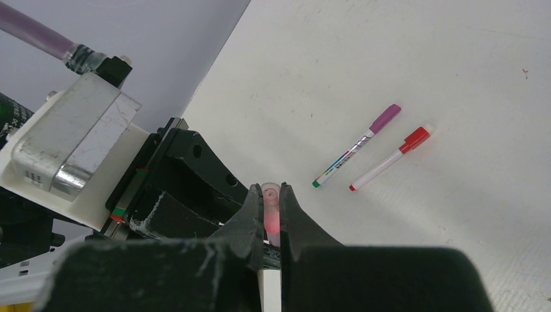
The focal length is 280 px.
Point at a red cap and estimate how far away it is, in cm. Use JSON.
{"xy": [420, 136], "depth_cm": 30.1}
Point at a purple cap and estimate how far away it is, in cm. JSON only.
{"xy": [391, 112], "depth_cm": 32.8}
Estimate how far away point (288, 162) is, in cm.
40.1
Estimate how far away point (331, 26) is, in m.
0.422
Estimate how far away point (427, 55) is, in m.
0.330
